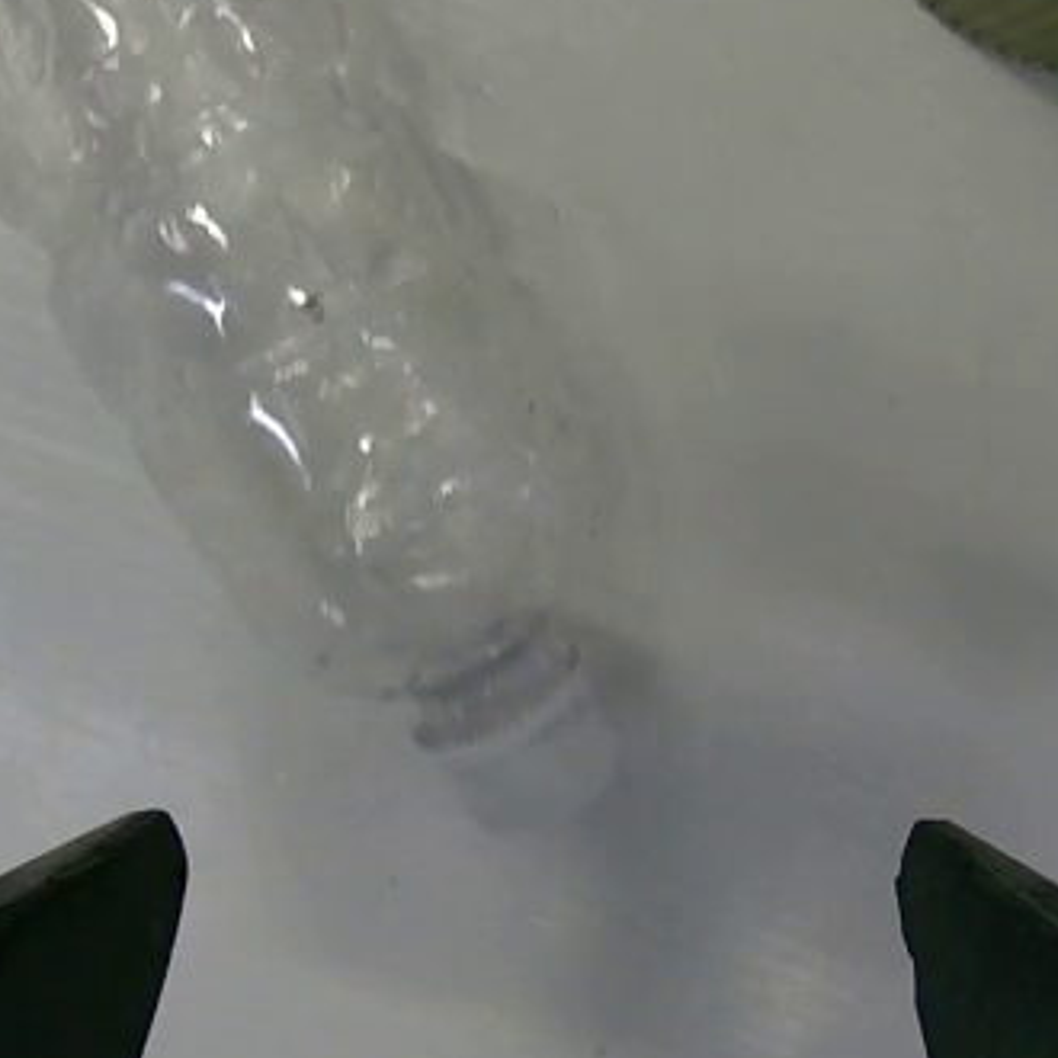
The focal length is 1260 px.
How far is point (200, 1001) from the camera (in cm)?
26.6
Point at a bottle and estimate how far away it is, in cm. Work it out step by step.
Position in the image: (286, 296)
Opposite edges: (120, 417), (482, 210)
Size in pixels = sqrt((482 - 120)**2 + (417 - 210)**2) = 417 px
True size ~ 7.6 cm
Depth = focal length * true size / size in pixels = 1260 * 7.6 / 417 = 23.0 cm
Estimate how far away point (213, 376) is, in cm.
22.7
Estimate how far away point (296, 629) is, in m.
0.244
